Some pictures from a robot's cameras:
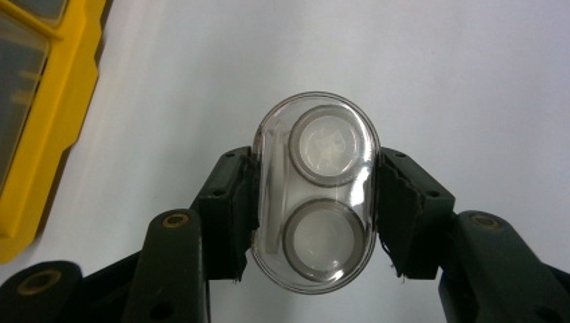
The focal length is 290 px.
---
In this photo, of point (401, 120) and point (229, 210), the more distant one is point (401, 120).
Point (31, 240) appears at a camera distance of 18 centimeters.
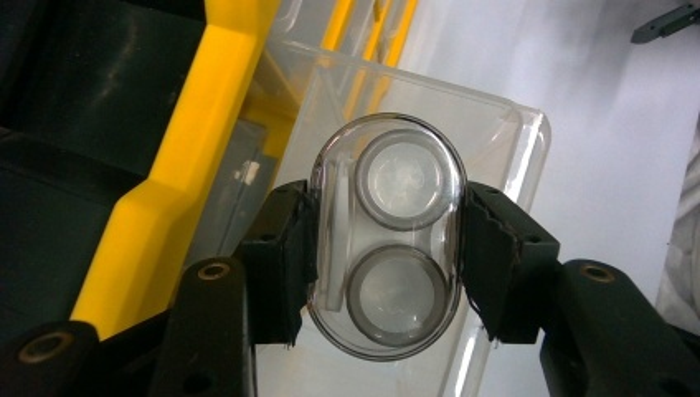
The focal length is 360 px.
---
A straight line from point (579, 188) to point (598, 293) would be 38 centimeters long.
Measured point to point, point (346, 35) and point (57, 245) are 18 centimeters apart.
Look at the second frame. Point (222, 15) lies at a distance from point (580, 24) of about 45 centimeters.
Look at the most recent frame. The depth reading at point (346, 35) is 21 centimeters.
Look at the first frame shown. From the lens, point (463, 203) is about 18 centimeters away.
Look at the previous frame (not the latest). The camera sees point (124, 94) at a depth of 20 centimeters.
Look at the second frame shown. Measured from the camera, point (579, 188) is 38 centimeters away.
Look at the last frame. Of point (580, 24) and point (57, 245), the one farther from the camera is point (580, 24).
